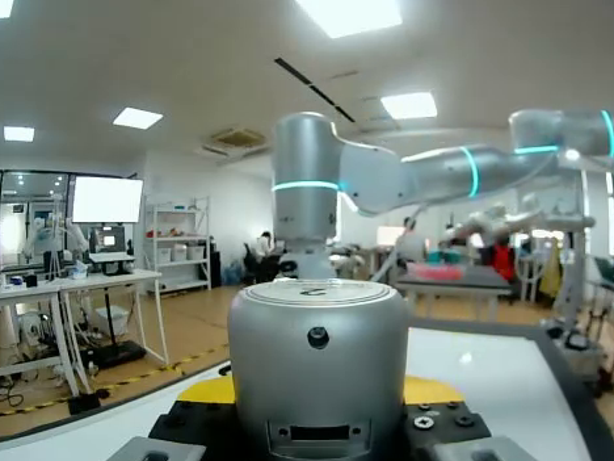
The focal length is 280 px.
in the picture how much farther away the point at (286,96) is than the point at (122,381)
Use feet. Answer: 5.1 feet
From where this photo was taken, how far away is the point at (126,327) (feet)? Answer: 7.5 feet
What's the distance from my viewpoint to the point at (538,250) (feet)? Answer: 12.2 feet
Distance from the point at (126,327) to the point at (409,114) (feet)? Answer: 13.5 feet
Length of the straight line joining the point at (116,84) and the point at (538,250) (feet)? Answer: 21.9 feet
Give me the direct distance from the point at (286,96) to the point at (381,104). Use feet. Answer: 3.8 feet
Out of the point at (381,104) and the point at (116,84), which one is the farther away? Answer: the point at (381,104)
